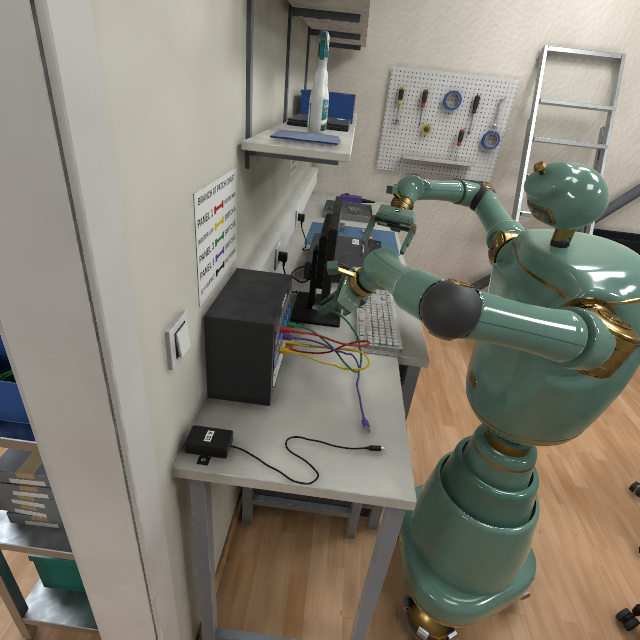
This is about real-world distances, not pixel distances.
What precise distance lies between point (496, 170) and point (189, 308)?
8.940 feet

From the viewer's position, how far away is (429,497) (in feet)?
4.285

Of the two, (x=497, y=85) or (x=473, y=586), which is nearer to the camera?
(x=473, y=586)

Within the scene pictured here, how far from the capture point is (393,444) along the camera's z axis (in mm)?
952

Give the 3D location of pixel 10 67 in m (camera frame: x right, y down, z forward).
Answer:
(-0.278, -0.227, 0.373)

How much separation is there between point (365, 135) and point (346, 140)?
1.772 m

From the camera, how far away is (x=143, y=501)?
2.278ft

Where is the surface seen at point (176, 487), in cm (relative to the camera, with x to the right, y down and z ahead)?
(-30.9, 36.1, 89.4)

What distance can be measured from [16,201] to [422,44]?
9.244ft

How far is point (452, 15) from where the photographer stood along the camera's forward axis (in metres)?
2.483

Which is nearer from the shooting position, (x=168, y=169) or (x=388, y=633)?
(x=168, y=169)

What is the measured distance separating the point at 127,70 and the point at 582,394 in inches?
37.94

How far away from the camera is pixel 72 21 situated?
38.4cm

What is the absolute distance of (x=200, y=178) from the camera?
799 mm

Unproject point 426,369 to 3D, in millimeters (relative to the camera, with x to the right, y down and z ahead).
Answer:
(701, 326, 2732)

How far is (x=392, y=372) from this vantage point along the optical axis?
1.196 metres

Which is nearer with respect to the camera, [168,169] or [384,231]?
[168,169]

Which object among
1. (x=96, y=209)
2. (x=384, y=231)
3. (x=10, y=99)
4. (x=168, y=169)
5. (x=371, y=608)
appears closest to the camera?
(x=10, y=99)

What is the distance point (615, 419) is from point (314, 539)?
198.8 cm

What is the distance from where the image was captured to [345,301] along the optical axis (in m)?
0.939

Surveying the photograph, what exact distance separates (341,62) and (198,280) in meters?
2.408

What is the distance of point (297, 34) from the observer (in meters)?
1.683

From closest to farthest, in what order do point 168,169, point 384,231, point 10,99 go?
point 10,99 → point 168,169 → point 384,231
